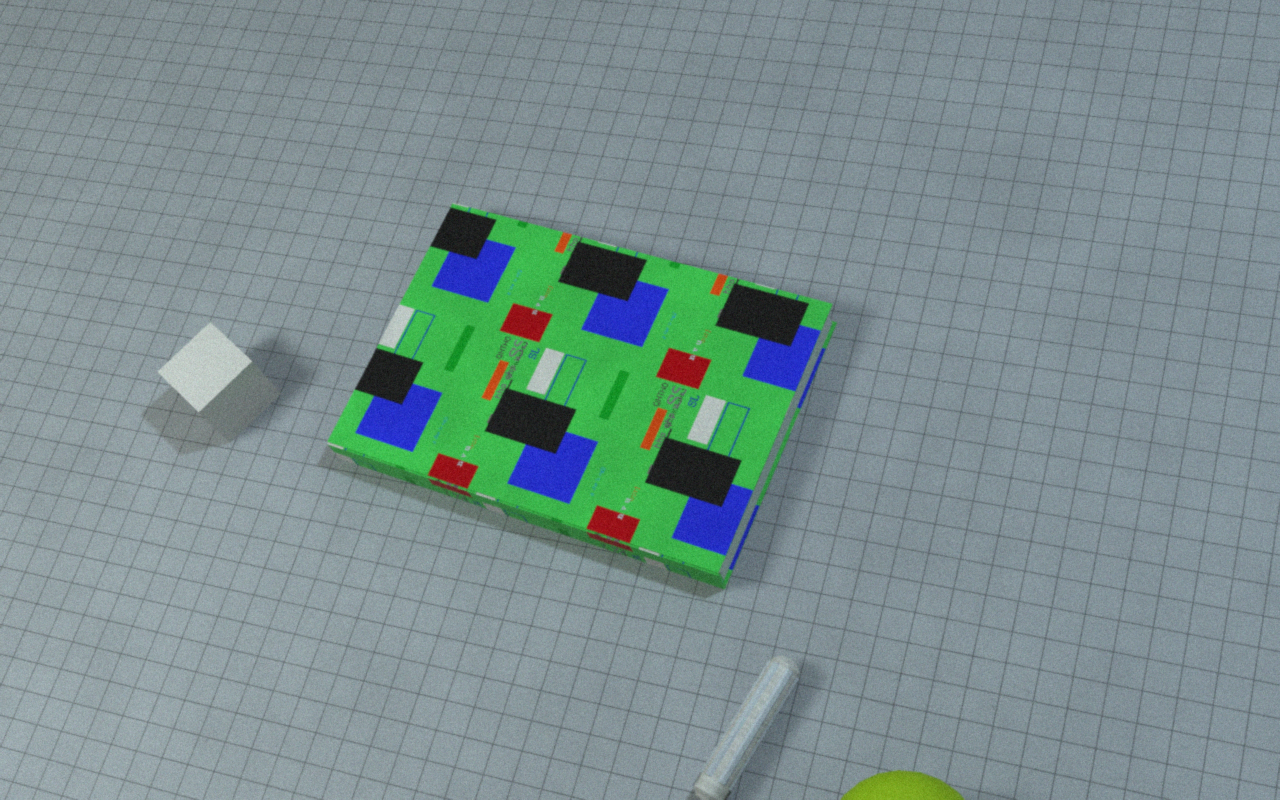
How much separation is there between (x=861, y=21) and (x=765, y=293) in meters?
0.19

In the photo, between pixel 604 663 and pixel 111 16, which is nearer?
pixel 604 663

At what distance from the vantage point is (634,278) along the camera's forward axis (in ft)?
2.88

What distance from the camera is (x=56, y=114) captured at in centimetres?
104.6

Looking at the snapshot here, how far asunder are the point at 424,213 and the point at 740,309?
0.20m

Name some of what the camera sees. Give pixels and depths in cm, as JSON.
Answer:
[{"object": "book", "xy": [588, 390], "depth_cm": 85.3}]

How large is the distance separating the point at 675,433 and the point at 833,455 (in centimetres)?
7.8

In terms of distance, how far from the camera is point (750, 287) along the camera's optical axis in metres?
0.86

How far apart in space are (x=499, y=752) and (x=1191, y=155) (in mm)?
455

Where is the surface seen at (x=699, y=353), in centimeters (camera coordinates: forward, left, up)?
(84.8, -3.0, 2.3)

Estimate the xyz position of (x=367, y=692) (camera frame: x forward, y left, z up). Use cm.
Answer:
(82.8, 13.3, -14.3)

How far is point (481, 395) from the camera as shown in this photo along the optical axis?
0.86 meters

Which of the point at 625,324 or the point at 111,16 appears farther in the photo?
the point at 111,16

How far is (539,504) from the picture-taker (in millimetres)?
830

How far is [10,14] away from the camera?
3.591 ft

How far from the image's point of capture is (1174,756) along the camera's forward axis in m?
0.73

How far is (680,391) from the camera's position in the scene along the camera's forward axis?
84.1 cm

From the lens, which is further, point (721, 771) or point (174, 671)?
point (174, 671)
